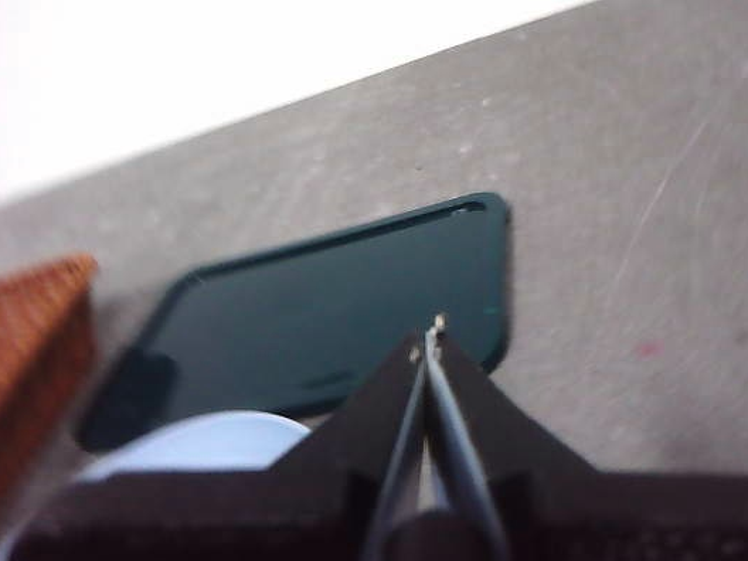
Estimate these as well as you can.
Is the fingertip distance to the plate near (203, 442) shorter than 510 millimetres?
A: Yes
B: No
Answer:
A: Yes
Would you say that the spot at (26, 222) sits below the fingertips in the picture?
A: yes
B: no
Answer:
B: no
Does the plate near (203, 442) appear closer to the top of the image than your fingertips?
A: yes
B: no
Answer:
B: no
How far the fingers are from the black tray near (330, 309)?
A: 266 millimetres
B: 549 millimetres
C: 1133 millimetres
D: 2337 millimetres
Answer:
A: 266 millimetres
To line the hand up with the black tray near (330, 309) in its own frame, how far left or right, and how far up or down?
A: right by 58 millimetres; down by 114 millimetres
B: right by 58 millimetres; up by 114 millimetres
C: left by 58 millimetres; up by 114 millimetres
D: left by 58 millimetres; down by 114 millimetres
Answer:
D: left by 58 millimetres; down by 114 millimetres
